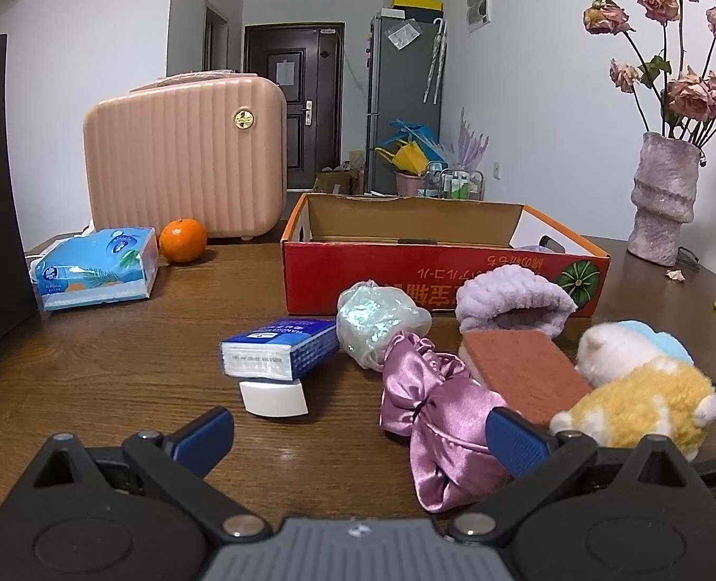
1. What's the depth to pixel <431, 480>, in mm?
about 172 millimeters
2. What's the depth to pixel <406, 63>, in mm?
about 2665 millimeters
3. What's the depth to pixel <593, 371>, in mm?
about 220 millimeters
